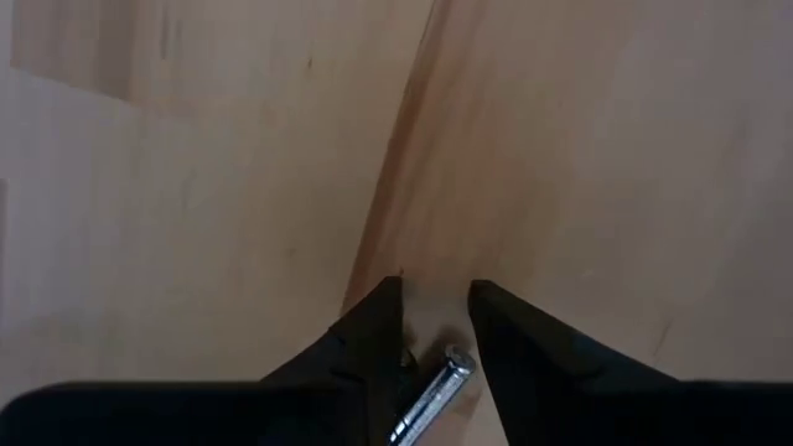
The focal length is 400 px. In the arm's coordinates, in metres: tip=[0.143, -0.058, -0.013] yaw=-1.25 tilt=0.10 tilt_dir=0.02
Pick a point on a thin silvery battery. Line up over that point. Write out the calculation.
Thin silvery battery: pixel (430, 394)
Where the gripper would land: (436, 297)
Gap right in the image ≈ -0.001 m
Gap up in the image ≈ -0.026 m
Image right, in the arm's axes = (cos(yaw), sin(yaw)) = (cos(-1.25), sin(-1.25)) = (0.315, -0.949)
Image up, in the arm's axes = (-sin(yaw), cos(yaw)) = (0.949, 0.315)
Move = gap right * image right + gap up * image up = -0.001 * (0.315, -0.949) + (-0.026) * (0.949, 0.315) = (-0.025, -0.007) m
Goal = tip + move = (0.143, -0.058) + (-0.025, -0.007) = (0.118, -0.065) m
Length of the move = sqrt((-0.025)^2 + (-0.007)^2) = 0.026 m
Already lined up (within 0.02 m)? 0.026 >= 0.02, so no
